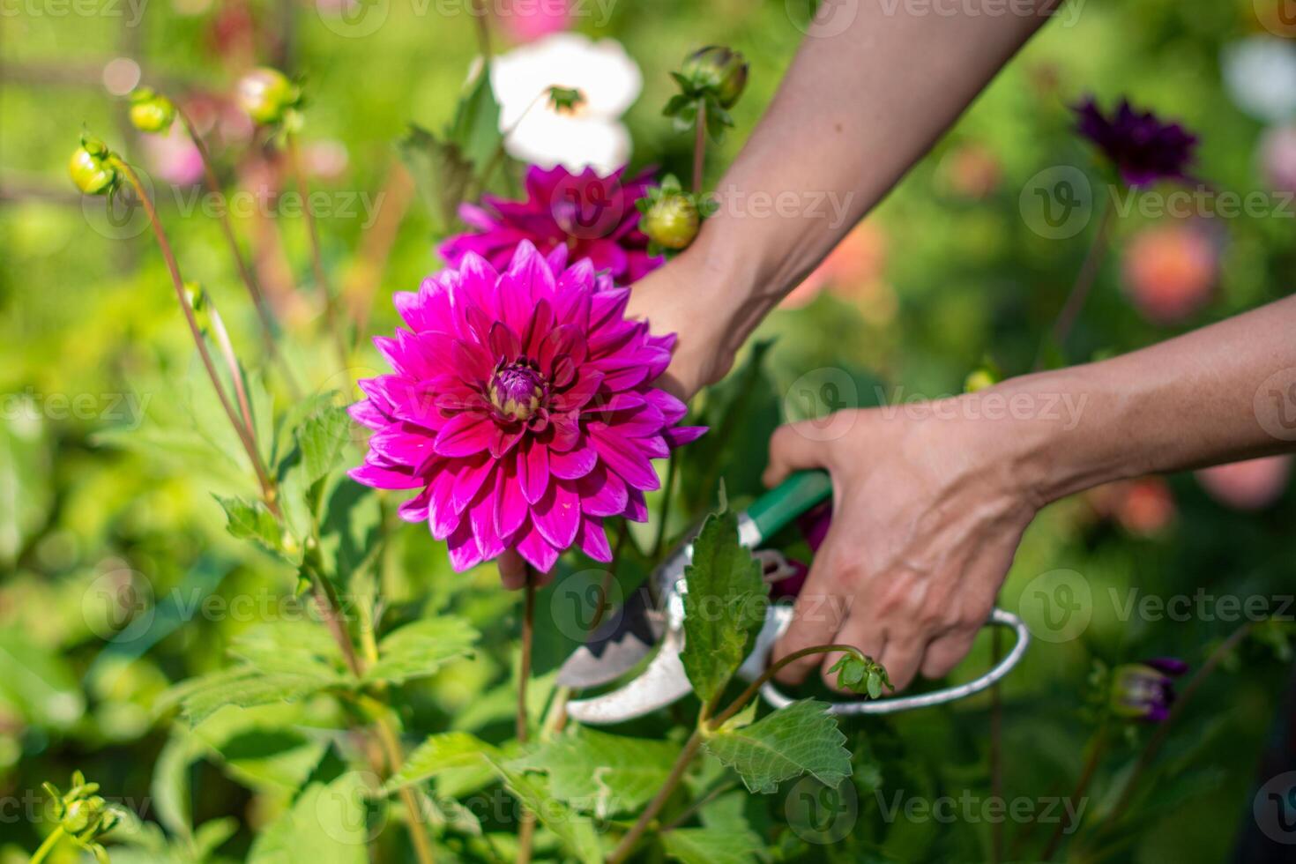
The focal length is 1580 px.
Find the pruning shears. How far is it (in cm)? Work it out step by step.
Location: (667, 627)
Opposite edges: (570, 654), (1014, 615)
Size in pixels = sqrt((1014 - 570)^2 + (654 - 615)^2) = 446 px
Physical size ≈ 18.9 cm
Distance = focal length * physical size / size in pixels = 1580 * 18.9 / 446 = 67.0 cm
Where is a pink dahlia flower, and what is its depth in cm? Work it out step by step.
Location: (520, 408)
Opposite edges: (364, 483), (673, 336)
Size in pixels = sqrt((673 - 364)^2 + (483 - 336)^2) = 342 px
Physical size ≈ 12.7 cm
Distance = focal length * physical size / size in pixels = 1580 * 12.7 / 342 = 58.7 cm
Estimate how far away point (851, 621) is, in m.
0.67
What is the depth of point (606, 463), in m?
0.59
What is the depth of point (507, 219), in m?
0.68
